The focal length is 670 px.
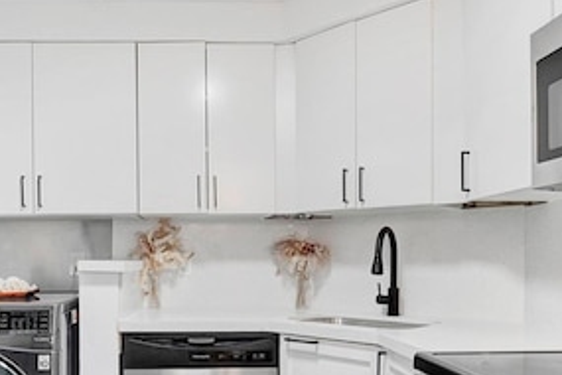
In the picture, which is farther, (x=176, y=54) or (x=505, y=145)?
(x=176, y=54)

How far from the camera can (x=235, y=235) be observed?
3318 millimetres

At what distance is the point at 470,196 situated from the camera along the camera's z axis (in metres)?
2.45

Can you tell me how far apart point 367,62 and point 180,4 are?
2.97 ft

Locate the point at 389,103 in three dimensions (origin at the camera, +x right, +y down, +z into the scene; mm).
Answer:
(418, -321, 2723)

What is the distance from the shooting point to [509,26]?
83.7 inches

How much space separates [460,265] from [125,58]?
68.2 inches

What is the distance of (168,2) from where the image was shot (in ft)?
10.1

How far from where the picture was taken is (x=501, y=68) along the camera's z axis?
2179mm

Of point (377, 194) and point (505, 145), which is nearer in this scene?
point (505, 145)

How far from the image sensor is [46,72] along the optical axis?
2994 mm

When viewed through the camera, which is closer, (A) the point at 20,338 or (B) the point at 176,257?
(A) the point at 20,338

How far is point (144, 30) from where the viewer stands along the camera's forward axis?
305 cm

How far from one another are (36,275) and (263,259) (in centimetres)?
113

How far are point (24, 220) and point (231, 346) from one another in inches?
52.6

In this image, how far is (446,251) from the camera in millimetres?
2943

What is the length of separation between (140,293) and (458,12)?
186 cm

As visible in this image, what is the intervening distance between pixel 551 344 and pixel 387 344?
0.47m

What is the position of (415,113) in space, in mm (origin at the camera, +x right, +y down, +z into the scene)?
(505, -274, 2651)

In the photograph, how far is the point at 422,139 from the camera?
2619 millimetres

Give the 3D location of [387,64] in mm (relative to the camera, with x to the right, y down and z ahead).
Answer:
(410, -475, 2739)
